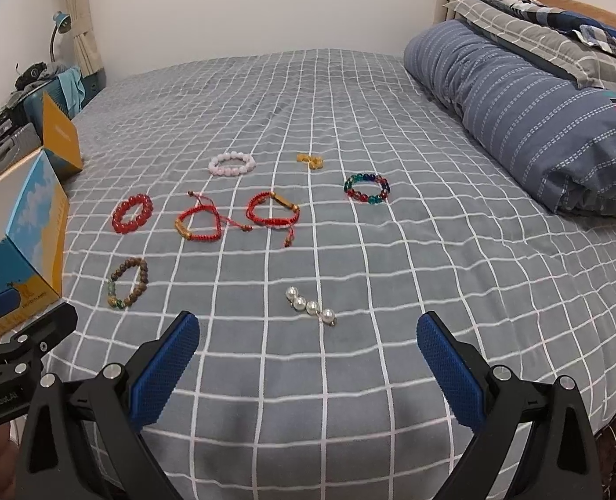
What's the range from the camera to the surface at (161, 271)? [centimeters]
Looks like 25.8cm.
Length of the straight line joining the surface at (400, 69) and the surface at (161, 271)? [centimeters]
The distance is about 103.5cm.
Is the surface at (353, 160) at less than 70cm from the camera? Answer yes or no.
yes
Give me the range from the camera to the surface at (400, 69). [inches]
Somewhere near 32.2in.
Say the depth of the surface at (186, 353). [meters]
It's 0.095m away.
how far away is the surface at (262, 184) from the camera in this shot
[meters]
It's about 0.352m away.
